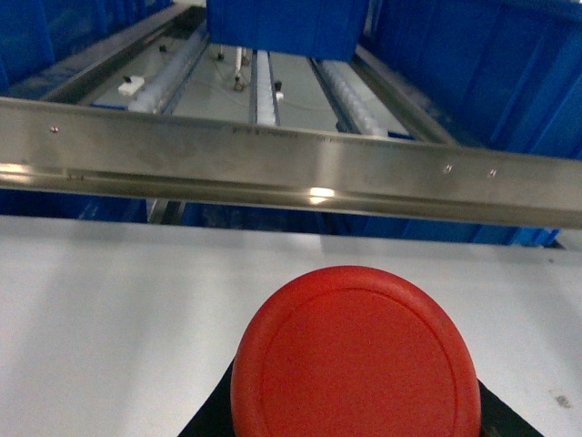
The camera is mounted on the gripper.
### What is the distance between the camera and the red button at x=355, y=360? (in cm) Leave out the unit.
6.5

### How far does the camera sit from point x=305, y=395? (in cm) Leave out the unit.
6.2

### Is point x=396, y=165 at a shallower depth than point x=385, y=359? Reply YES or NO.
NO

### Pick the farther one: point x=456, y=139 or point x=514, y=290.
point x=514, y=290

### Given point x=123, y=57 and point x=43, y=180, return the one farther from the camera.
point x=123, y=57

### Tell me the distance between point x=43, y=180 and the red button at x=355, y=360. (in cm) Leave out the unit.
43.2

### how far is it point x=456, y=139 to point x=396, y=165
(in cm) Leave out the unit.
9.6

